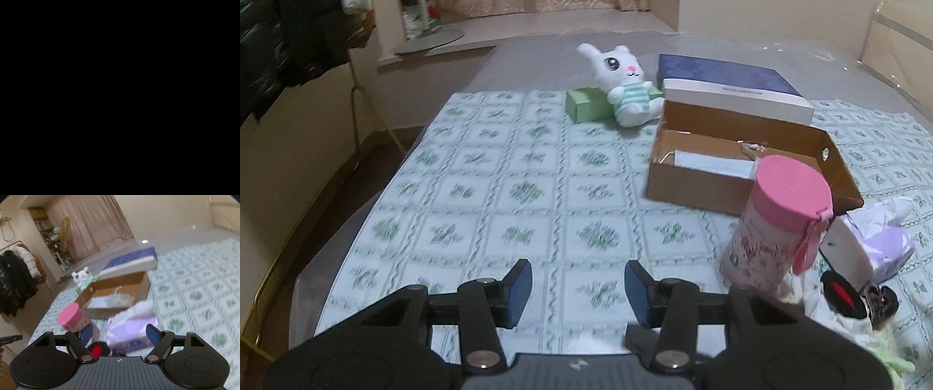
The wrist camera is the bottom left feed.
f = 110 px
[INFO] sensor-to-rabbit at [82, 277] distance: 66.8 centimeters
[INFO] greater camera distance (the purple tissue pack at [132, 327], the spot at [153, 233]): The spot at [153, 233]
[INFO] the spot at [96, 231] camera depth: 186.6 centimeters
